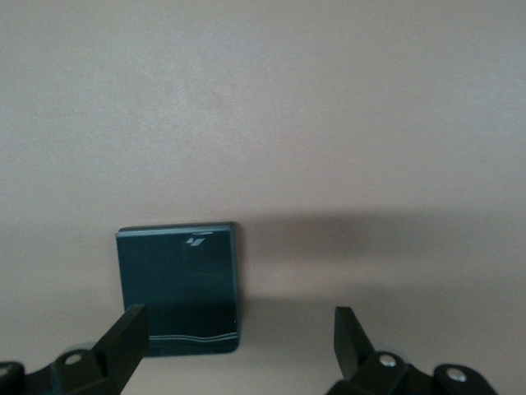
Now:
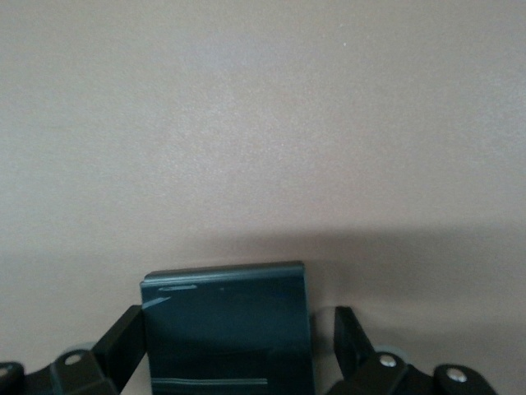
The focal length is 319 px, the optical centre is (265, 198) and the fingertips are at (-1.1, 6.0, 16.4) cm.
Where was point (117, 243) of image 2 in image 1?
[97, 205]
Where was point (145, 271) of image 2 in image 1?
[119, 226]
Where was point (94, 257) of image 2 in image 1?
[79, 215]
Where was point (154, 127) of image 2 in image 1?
[127, 120]
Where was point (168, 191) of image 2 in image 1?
[137, 168]
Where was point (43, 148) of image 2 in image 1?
[37, 131]
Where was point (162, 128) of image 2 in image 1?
[133, 121]
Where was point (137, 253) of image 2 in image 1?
[113, 213]
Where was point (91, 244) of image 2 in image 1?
[76, 206]
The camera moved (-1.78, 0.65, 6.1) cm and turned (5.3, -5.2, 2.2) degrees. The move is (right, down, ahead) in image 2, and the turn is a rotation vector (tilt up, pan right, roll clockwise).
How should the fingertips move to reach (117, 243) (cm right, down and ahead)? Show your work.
Same point in image 1: (97, 205)
Lens distortion: small
Without the rotation = (97, 205) rotated by (-5.3, 5.2, -2.2) degrees = (132, 239)
Disparity in x = 132 − 117 = 15 px
Pixels from centre = 132 − 265 = -133 px
Depth = (focal length × move right − pixels from centre × move ahead) / disparity = (319 × (-1.78) − (-133) × 6.1) / 15 = (-567.82 − (-811.3)) / 15 = 243.48 / 15 = 16.2 cm
Right of the camera = (x − centre x) × depth / focal length = (117 − 265) × 16.2 / 319 = -7.5 cm
Down from the camera = (y − centre y) × depth / focal length = (243 − 198) × 16.2 / 319 = 2.3 cm
Offset = (right, down, depth) − fingertips = (-7.5, 2.3, 16.2) − (-1.1, 6.0, 16.4) = (-6.4, -3.7, -0.2) cm
Would the fingertips close on that exact spot? no
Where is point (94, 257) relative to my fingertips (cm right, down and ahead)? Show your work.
Same point in image 1: (79, 215)
Lens distortion: small
Without the rotation = (79, 215) rotated by (-5.3, 5.2, -2.2) degrees = (116, 250)
Disparity in x = 116 − 94 = 22 px
Pixels from centre = 116 − 265 = -149 px
Depth = (focal length × move right − pixels from centre × move ahead) / disparity = (319 × (-1.78) − (-149) × 6.1) / 22 = (-567.82 − (-908.9)) / 22 = 341.08 / 22 = 15.5 cm
Right of the camera = (x − centre x) × depth / focal length = (94 − 265) × 15.5 / 319 = -8.3 cm
Down from the camera = (y − centre y) × depth / focal length = (257 − 198) × 15.5 / 319 = 2.9 cm
Offset = (right, down, depth) − fingertips = (-8.3, 2.9, 15.5) − (-1.1, 6.0, 16.4) = (-7.2, -3.1, -0.9) cm
Would the fingertips close on that exact spot? no
